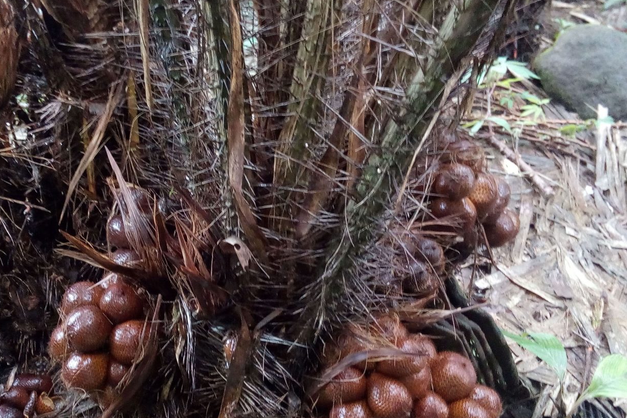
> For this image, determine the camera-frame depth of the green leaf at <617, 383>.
79.1 cm
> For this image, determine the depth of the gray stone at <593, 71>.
143.5 cm
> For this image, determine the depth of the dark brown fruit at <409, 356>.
61.8 cm
